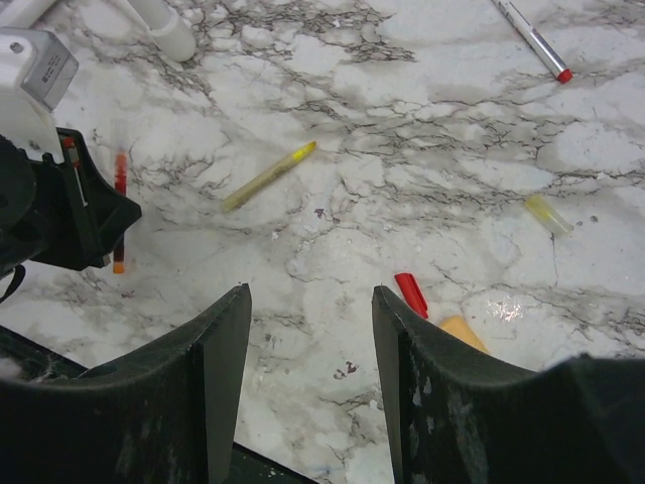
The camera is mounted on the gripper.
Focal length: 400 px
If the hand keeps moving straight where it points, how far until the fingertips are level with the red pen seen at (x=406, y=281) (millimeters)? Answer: Close to 103 millimetres.
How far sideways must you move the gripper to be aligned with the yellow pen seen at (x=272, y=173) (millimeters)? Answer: Roughly 42 millimetres to the left for the yellow pen seen at (x=272, y=173).
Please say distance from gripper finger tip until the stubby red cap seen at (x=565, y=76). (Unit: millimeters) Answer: Around 324 millimetres, I'd say.
